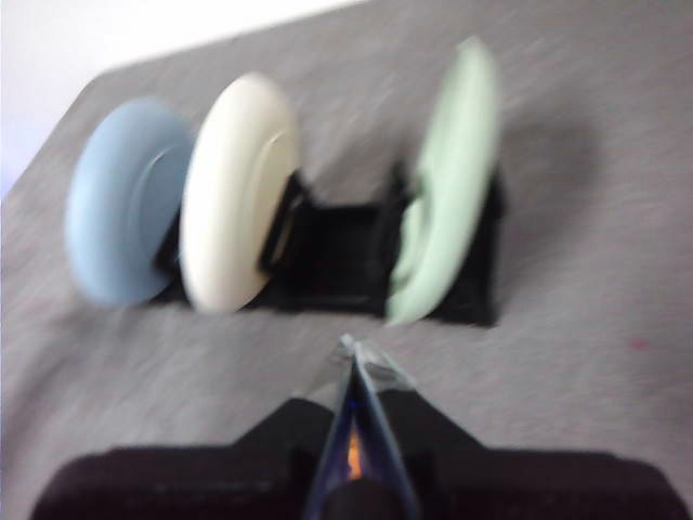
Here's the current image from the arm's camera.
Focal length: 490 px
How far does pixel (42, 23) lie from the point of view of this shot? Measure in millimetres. 867 mm.
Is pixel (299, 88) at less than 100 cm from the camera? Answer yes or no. Yes.
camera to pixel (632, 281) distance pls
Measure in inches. 13.7 in.
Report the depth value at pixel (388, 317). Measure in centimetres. 40.1 cm.
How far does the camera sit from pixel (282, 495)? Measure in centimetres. 5.3 cm.
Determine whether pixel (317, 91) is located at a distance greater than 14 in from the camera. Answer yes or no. Yes.
